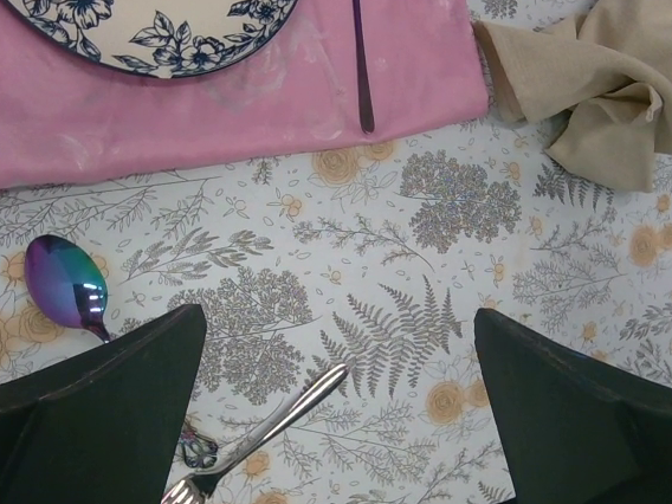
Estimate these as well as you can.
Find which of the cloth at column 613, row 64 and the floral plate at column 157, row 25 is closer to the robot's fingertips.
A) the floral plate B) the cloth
A) the floral plate
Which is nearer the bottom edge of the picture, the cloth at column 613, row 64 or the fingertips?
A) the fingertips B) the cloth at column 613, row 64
A) the fingertips
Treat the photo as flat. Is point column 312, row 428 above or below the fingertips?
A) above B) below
B) below
